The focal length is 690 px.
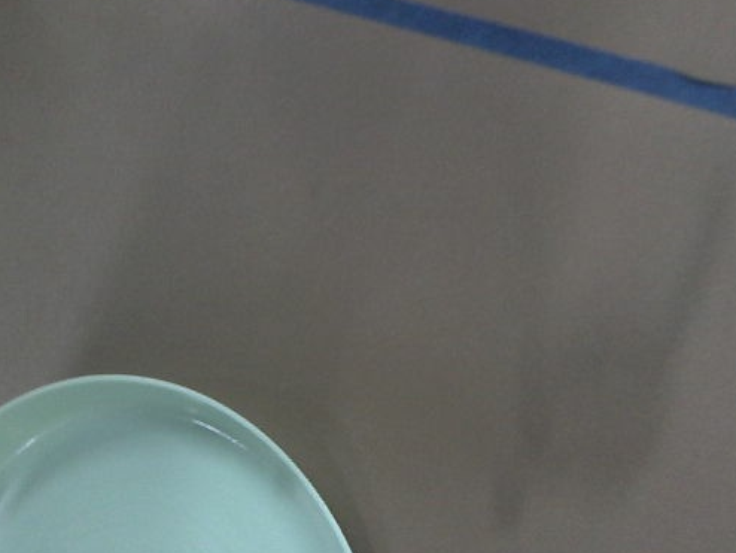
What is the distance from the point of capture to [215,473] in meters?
0.233

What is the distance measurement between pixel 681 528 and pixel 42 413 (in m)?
0.210

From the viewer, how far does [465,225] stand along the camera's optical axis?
229 mm

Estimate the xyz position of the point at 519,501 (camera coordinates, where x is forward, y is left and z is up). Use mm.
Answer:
(211, -46, -68)

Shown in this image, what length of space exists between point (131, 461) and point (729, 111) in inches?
8.96

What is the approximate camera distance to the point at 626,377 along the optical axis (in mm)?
210

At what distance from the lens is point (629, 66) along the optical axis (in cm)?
22.6

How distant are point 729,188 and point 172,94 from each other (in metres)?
0.196

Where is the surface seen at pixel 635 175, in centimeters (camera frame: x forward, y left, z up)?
(21.9, -8.4, 3.2)

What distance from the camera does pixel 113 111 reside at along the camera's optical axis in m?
0.269

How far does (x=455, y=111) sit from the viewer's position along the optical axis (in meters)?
0.238

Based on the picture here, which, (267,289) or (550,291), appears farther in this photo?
(267,289)

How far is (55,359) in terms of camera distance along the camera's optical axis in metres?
0.261

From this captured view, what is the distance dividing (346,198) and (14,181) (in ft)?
0.461

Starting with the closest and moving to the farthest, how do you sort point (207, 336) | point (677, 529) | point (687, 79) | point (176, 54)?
point (677, 529)
point (687, 79)
point (207, 336)
point (176, 54)

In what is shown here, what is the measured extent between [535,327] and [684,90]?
0.088 meters

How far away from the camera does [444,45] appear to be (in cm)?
24.3

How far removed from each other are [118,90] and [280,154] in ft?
0.247

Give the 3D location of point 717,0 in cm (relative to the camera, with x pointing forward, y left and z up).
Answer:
(22.3, -11.1, 8.8)

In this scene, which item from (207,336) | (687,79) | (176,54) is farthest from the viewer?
(176,54)

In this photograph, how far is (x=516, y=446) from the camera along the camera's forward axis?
213 mm

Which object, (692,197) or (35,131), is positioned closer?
(692,197)
